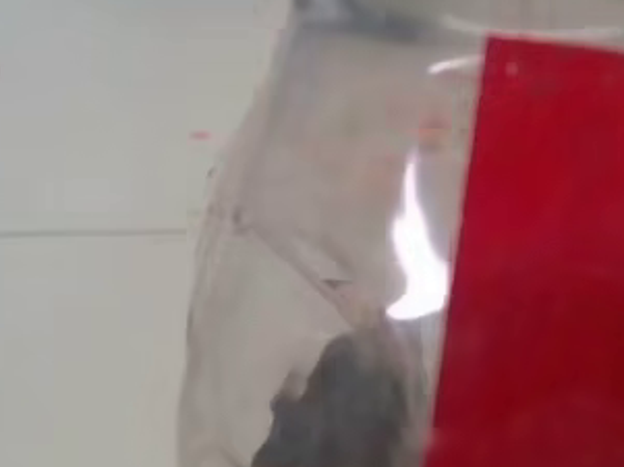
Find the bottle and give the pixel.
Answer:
(587, 389)

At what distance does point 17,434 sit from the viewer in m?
0.205

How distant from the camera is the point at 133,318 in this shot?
23.2cm

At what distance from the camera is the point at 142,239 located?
0.849ft

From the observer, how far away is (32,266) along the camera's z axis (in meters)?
0.255

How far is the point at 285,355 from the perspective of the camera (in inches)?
7.18

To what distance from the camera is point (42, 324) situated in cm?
23.4

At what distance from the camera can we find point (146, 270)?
24.7 centimetres

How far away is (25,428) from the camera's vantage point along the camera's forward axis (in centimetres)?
20.7
